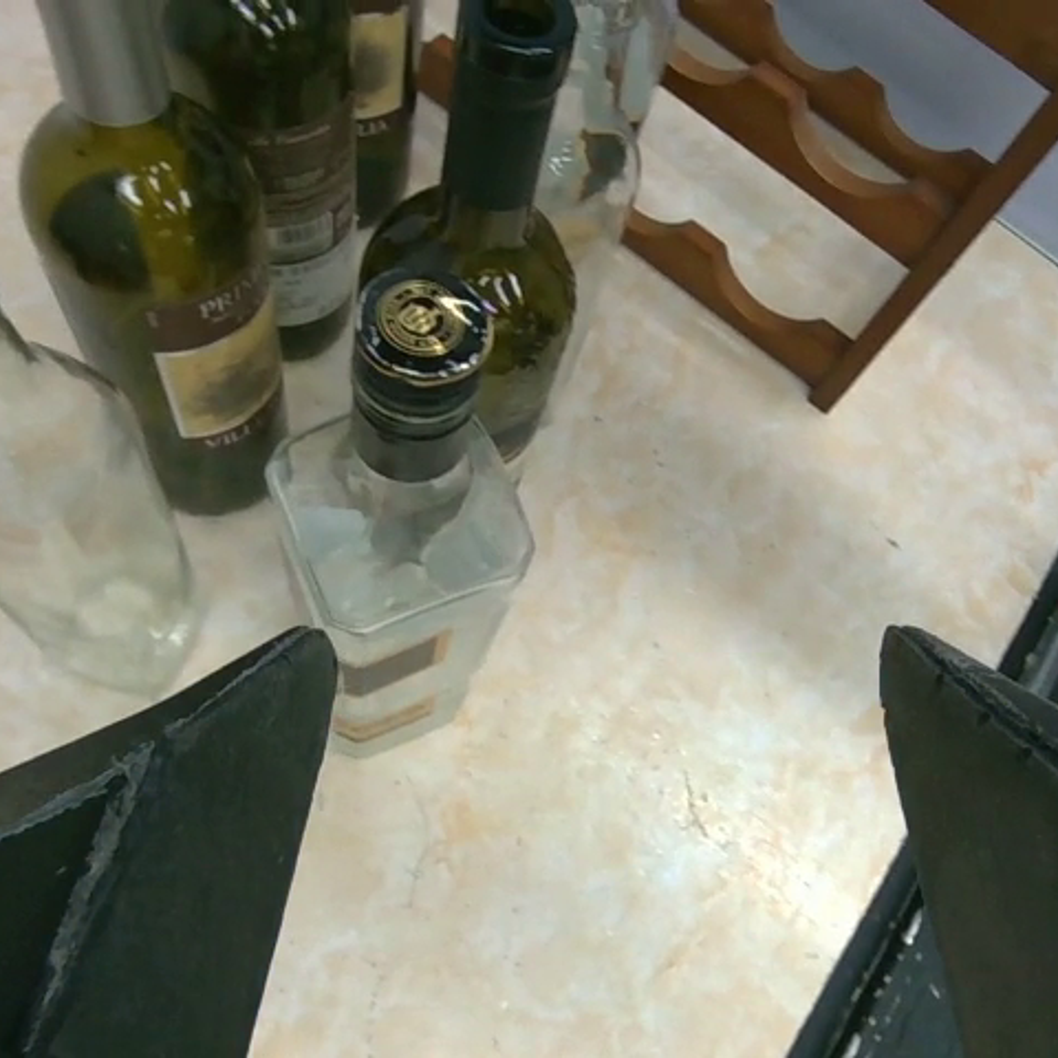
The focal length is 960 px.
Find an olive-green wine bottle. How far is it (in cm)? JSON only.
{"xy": [137, 186], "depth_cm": 28.2}
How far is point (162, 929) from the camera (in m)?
0.09
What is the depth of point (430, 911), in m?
0.41
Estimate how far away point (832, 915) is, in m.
0.45
